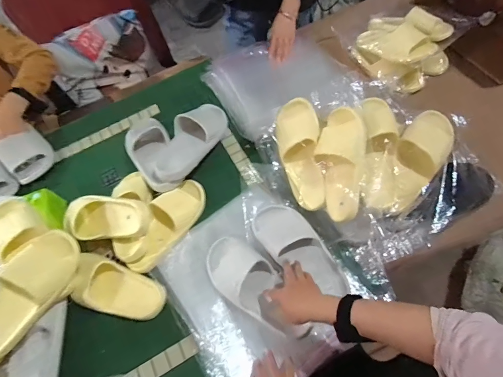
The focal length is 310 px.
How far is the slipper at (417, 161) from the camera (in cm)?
70.9
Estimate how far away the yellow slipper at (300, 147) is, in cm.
75.0
